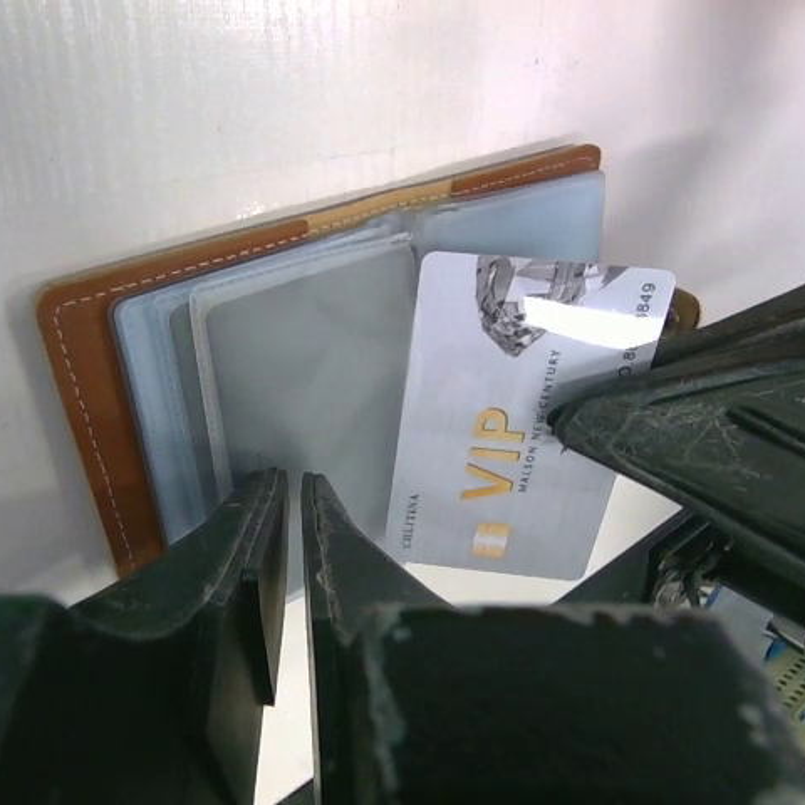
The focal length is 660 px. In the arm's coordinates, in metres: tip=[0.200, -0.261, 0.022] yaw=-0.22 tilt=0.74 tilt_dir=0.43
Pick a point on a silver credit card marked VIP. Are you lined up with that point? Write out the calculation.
Silver credit card marked VIP: at (488, 453)
Spot straight below the gripper: (255, 452)
Error right in the image: about 0.050 m
Error up in the image: about -0.003 m
Image right, in the arm's axes = (cos(yaw), sin(yaw)) = (cos(-0.22), sin(-0.22)) = (0.976, -0.218)
Image up, in the arm's axes = (-sin(yaw), cos(yaw)) = (0.218, 0.976)
Move = error right * image right + error up * image up = 0.050 * (0.976, -0.218) + (-0.003) * (0.218, 0.976) = (0.048, -0.014) m
New position = tip + move = (0.200, -0.261) + (0.048, -0.014) = (0.248, -0.275) m
Distance to move = sqrt(0.048^2 + (-0.014)^2) = 0.050 m
Lined up (within 0.02 m)? 0.050 >= 0.02, so no
